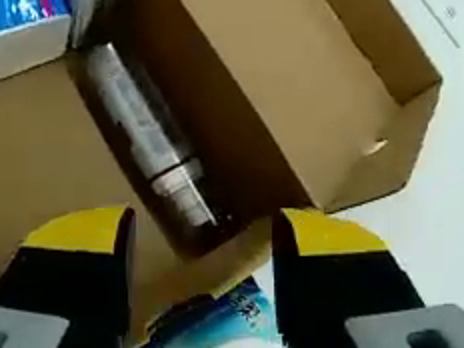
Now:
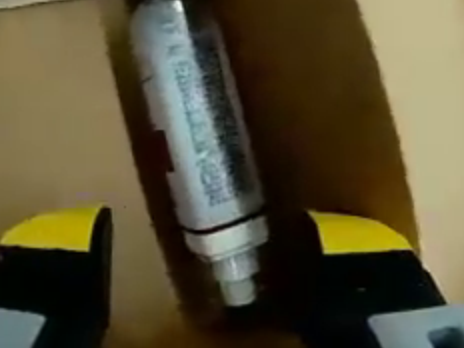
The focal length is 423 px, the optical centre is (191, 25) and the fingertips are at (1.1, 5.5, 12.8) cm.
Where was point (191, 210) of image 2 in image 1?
[147, 164]
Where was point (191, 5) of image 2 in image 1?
[118, 43]
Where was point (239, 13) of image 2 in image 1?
[144, 40]
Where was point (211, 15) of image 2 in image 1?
[130, 46]
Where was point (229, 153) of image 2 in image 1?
[161, 122]
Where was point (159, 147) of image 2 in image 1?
[120, 132]
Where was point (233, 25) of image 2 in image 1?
[143, 48]
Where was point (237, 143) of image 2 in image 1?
[164, 115]
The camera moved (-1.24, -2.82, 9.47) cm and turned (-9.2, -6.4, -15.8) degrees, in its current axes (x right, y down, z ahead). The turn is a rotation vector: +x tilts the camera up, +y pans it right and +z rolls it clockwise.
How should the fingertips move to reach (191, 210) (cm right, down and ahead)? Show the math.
Match in image 1: (147, 164)
Lens distortion: large, but it has little effect on this depth
Without the rotation = (147, 164) rotated by (9.2, 6.4, 15.8) degrees = (169, 82)
Shift in y = 82 - 210 = -128 px
Pixels from centre = 82 - 25 = 57 px
Depth = (focal length * move down - pixels from centre * move ahead) / shift = (423 * (-2.82) - 57 * 9.47) / (-128) = (-1192.86 - 539.79) / (-128) = -1732.65 / (-128) = 13.5 cm
Right of the camera ≈ 0.0 cm
Down from the camera ≈ 6.3 cm
Offset = (right, down, depth) - fingertips = (0.0, 6.3, 13.5) - (1.1, 5.5, 12.8) = (-1.1, 0.8, 0.7) cm
Between the fingers? maybe
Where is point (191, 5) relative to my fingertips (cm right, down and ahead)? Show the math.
Match in image 1: (118, 43)
Lens distortion: small
Without the rotation = (118, 43) rotated by (9.2, 6.4, 15.8) degrees = (172, -38)
Shift in y = -38 - 5 = -43 px
Pixels from centre = -38 - 25 = -63 px
Depth = (focal length * move down - pixels from centre * move ahead) / shift = (423 * (-2.82) - (-63) * 9.47) / (-43) = (-1192.86 - (-596.61)) / (-43) = -596.25 / (-43) = 13.9 cm
Right of the camera = (x - centre x) * depth / focal length = (191 - 191) * 13.9 / 423 = 0.0 cm
Down from the camera = (y - centre y) * depth / focal length = (5 - 25) * 13.9 / 423 = -0.7 cm
Offset = (right, down, depth) - fingertips = (0.0, -0.7, 13.9) - (1.1, 5.5, 12.8) = (-1.1, -6.2, 1.1) cm
Between the fingers? no
